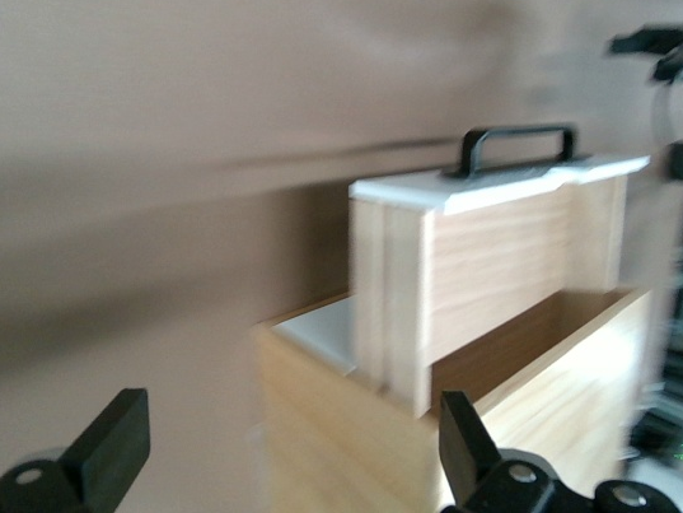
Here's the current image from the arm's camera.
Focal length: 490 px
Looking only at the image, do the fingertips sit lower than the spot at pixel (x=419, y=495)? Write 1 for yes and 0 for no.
0
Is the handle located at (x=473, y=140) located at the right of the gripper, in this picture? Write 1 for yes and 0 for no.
1
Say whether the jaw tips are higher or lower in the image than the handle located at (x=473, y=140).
Lower
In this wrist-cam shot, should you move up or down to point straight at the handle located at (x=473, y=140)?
Up
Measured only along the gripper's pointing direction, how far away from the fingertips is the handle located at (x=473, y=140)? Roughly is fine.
Approx. 189 mm
